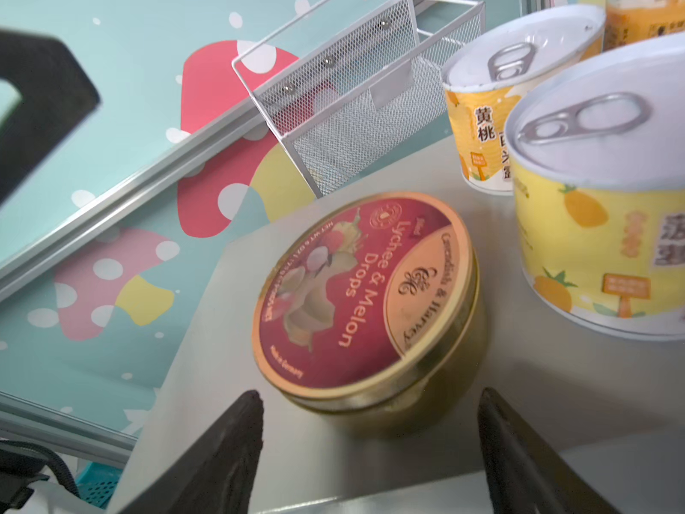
Across and up/down, how far is the tin located at (366, 298) from where the TCP is pointing?
You'd go 0.00 m to the right and 0.02 m up.
How far into the scene is the tin located at (366, 298), counting from the camera?
0.11 m from the camera.
